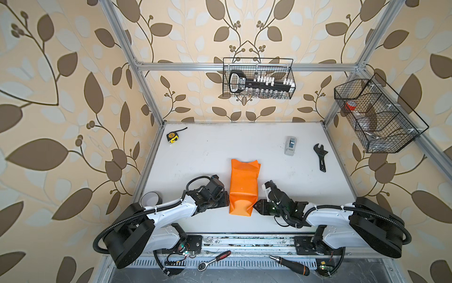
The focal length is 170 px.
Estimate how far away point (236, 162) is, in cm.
95.5
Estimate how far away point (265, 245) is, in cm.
76.4
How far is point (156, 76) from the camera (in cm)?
99.7
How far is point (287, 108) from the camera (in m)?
1.167
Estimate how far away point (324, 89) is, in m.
1.059
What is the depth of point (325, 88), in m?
1.045
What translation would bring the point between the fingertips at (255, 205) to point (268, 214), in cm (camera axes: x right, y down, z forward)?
4.8, 0.5, -9.1
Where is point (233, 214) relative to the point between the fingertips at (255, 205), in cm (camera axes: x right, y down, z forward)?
-11.0, 4.0, -1.3
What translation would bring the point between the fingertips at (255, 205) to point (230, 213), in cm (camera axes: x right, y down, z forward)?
-12.6, 3.2, -2.1
